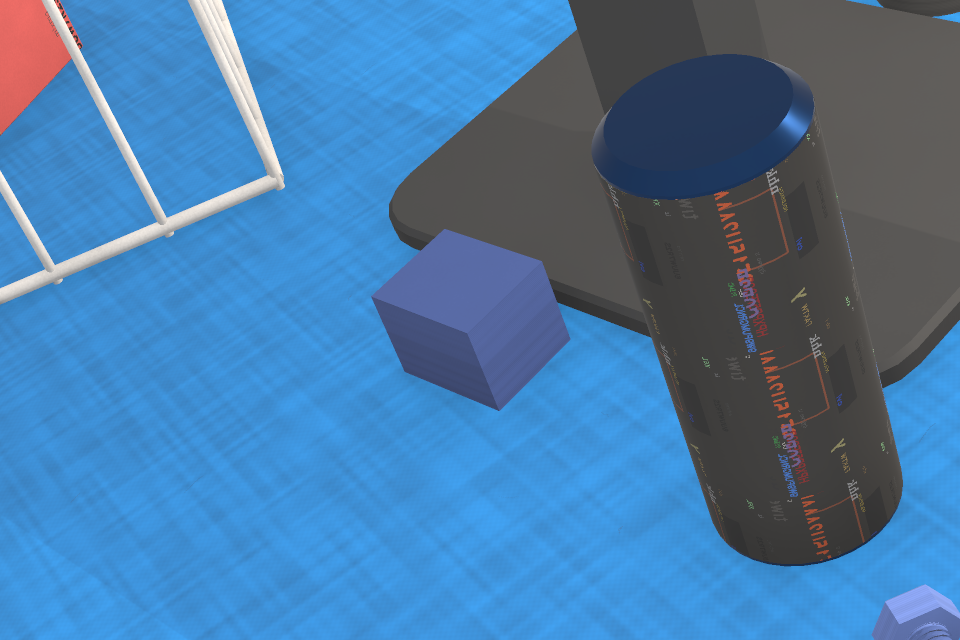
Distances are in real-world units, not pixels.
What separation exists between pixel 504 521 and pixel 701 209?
0.516 ft

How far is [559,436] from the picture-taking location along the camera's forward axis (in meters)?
0.568

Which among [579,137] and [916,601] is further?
[579,137]

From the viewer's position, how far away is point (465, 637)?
51.9cm

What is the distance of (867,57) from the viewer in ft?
2.135

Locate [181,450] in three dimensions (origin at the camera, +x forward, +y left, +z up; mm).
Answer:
(619, 98, -43)

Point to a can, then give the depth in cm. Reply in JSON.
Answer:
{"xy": [753, 304], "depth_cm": 43.9}

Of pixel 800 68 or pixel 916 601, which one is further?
pixel 800 68

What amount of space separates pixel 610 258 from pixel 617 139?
174 mm

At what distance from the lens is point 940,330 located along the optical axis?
21.44 inches

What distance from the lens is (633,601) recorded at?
1.673 ft

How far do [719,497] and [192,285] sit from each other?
26.6 cm

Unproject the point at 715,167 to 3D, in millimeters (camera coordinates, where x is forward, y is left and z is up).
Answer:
(418, -52, 34)

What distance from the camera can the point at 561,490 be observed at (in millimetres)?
551

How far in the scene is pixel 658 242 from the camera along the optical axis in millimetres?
433

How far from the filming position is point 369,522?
1.855 ft

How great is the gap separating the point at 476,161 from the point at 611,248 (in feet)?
0.274

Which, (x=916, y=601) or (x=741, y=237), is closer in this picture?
(x=741, y=237)
